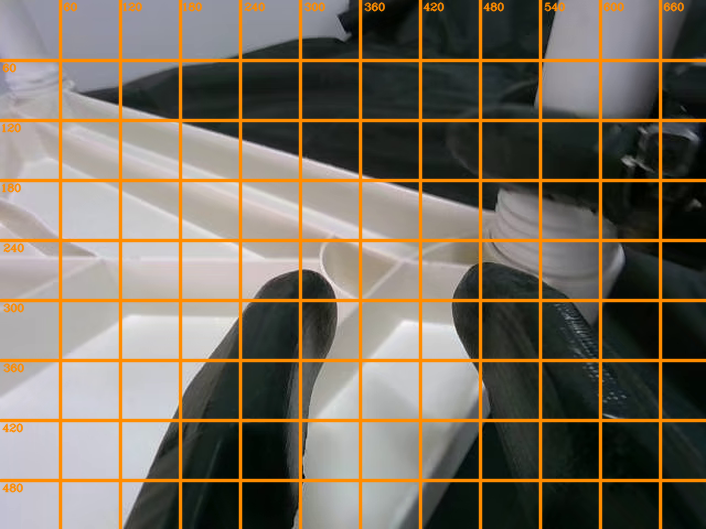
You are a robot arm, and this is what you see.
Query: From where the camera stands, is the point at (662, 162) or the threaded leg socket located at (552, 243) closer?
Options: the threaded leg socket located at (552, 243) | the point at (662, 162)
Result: the point at (662, 162)
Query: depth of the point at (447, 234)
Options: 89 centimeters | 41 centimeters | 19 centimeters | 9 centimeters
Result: 19 centimeters
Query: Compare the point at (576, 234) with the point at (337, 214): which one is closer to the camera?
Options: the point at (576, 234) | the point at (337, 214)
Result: the point at (576, 234)
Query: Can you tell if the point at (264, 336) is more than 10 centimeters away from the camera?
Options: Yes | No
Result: No
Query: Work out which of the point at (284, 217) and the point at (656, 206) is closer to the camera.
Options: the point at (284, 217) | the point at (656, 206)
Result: the point at (656, 206)
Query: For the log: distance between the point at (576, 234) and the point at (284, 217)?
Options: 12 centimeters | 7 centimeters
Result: 12 centimeters
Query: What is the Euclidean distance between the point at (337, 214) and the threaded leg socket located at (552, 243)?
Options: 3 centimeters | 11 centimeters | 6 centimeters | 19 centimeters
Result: 11 centimeters
